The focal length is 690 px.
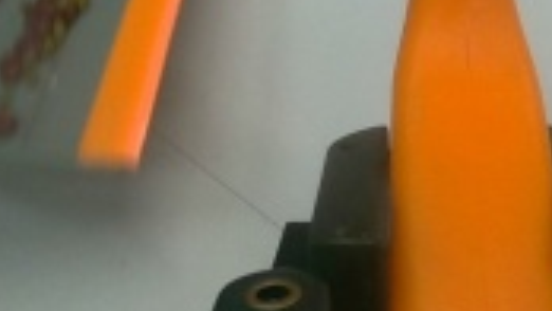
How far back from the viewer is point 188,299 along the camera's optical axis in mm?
221

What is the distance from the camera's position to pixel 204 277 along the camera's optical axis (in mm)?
224

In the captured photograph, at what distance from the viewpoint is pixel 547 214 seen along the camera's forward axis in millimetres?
83

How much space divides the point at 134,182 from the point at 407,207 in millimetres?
185

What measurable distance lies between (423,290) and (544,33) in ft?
0.653

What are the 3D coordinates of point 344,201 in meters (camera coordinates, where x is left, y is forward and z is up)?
(-0.009, 0.086, -0.006)

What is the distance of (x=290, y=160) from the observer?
244mm

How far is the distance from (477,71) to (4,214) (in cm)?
21.3

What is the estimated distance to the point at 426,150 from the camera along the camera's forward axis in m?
0.091

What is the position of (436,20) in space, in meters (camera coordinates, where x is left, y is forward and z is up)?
(-0.027, 0.112, 0.023)

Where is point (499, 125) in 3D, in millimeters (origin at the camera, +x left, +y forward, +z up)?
(-31, 92, 4)

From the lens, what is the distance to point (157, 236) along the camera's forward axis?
24.1cm

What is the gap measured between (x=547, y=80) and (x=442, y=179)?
0.165 metres

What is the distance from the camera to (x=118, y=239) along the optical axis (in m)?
0.245

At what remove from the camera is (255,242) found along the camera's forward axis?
0.226 meters

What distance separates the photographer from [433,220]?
8.5 centimetres
